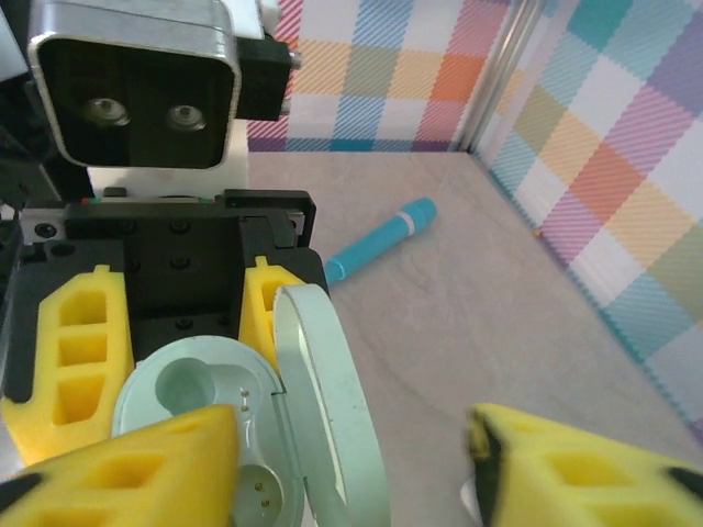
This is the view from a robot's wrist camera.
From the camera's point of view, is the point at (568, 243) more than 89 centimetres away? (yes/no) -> No.
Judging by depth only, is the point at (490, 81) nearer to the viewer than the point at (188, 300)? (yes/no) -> No.
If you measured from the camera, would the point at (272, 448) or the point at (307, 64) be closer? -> The point at (272, 448).
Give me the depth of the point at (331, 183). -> 69.5 centimetres.
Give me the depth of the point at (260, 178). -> 66.6 centimetres.
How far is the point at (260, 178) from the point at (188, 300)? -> 53.0 centimetres.
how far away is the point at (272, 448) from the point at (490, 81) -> 84.8 centimetres.
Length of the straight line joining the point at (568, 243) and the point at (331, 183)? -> 39.4 centimetres.
